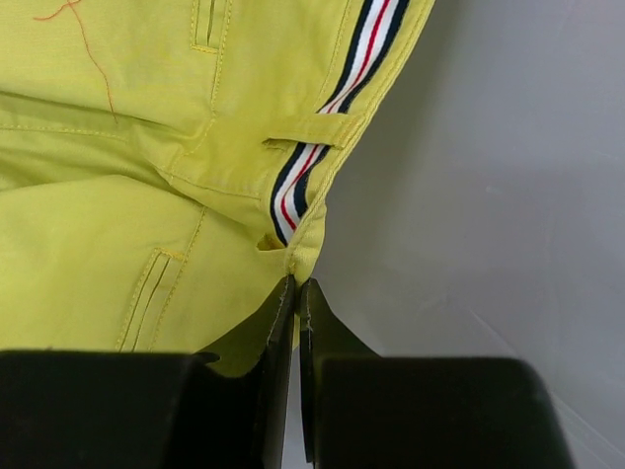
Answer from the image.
In terms of distance to the camera, between the surface at (597, 253) and the surface at (472, 300) the larger belongs to the surface at (472, 300).
The surface at (494, 156) has a depth from the camera of 0.153 meters.
Between the surface at (398, 183) and the surface at (495, 319), the object deeper in the scene is the surface at (398, 183).
The direct distance between the surface at (597, 253) and the surface at (472, 300) works out to 0.046 meters.
